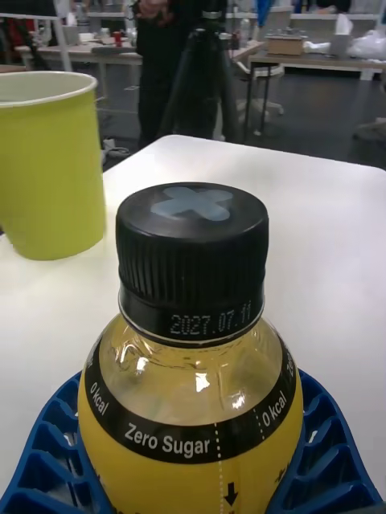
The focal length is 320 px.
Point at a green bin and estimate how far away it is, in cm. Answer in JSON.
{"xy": [48, 161], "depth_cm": 38.9}
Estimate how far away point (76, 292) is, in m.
0.434
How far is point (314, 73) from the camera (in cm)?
563.8
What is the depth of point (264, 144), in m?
3.040
